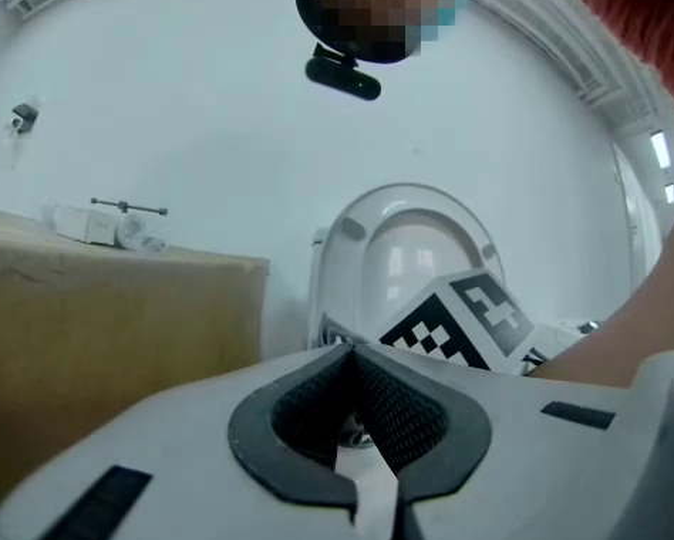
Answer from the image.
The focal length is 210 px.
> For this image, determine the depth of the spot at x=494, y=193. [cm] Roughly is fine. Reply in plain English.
In camera coordinates, the spot at x=494, y=193 has a depth of 65 cm.
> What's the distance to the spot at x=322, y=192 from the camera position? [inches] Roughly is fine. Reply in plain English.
Looking through the camera, the spot at x=322, y=192 is about 21 in away.
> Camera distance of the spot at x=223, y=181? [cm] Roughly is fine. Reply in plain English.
Relative to the camera, the spot at x=223, y=181 sits at a depth of 47 cm.
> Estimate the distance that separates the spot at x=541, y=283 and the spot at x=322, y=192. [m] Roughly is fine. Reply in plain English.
The 3D distance between the spot at x=541, y=283 and the spot at x=322, y=192 comes to 0.97 m.
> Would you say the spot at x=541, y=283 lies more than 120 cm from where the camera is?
no
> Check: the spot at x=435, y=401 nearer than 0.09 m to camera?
yes
